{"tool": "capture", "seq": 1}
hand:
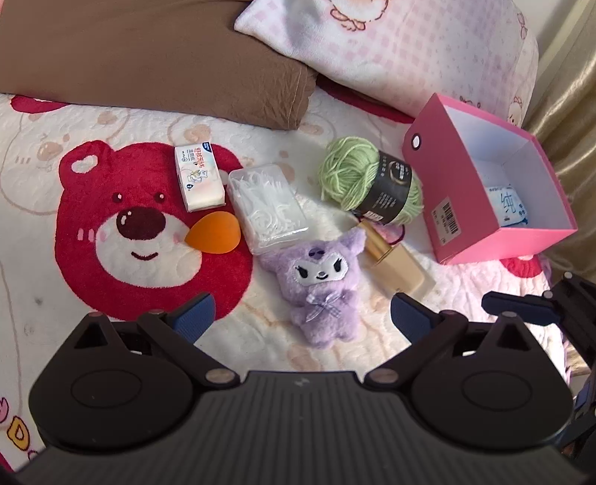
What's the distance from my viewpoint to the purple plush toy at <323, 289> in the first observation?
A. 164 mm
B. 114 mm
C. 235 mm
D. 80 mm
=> C. 235 mm
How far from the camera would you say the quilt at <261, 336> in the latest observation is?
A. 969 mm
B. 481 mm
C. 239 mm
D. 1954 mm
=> C. 239 mm
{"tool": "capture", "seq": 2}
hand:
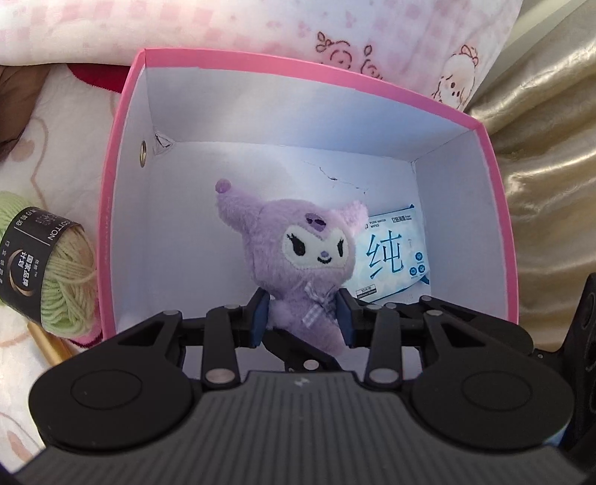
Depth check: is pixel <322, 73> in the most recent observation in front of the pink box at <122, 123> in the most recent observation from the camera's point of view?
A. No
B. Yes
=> A. No
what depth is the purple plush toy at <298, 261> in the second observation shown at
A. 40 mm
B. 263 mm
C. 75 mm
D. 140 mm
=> D. 140 mm
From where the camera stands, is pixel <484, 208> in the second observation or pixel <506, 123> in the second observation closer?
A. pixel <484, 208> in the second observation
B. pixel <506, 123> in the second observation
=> A. pixel <484, 208> in the second observation
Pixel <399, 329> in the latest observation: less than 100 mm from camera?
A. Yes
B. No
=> A. Yes
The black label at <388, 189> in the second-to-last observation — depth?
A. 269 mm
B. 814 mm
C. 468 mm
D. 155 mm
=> A. 269 mm
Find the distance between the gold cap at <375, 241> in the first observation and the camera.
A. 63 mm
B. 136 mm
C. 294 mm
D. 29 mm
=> C. 294 mm
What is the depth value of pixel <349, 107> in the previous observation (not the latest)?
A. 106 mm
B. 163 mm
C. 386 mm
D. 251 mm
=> C. 386 mm
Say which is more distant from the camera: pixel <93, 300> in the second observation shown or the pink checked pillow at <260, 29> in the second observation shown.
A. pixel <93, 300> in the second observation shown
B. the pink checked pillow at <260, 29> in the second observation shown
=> B. the pink checked pillow at <260, 29> in the second observation shown
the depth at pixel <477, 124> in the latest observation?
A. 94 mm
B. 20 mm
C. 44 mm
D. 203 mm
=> D. 203 mm
